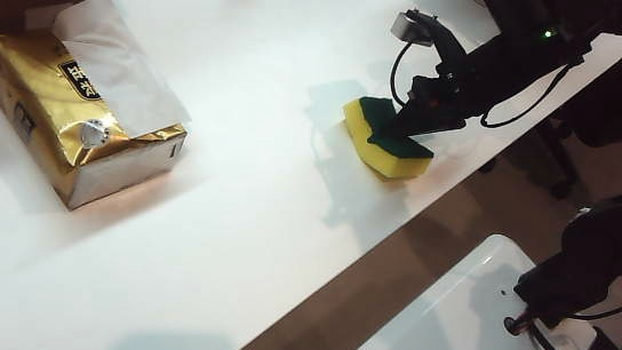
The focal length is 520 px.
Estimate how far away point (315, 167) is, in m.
0.544
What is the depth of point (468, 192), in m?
1.892
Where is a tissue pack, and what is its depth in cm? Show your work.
Location: (74, 137)
Edge pixels: (34, 31), (135, 183)
Span in pixels = √((135 − 34)² + (183 − 31)²) = 182 px
Real span ≈ 14.3 cm
Depth = focal length × real span / span in pixels = 520 × 14.3 / 182 = 40.9 cm
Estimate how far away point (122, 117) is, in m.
0.403
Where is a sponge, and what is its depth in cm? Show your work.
Location: (395, 156)
Edge pixels: (353, 101), (413, 176)
Span in pixels = √((413 − 353)² + (176 − 101)²) = 96 px
Real span ≈ 10.7 cm
Depth = focal length × real span / span in pixels = 520 × 10.7 / 96 = 58.0 cm
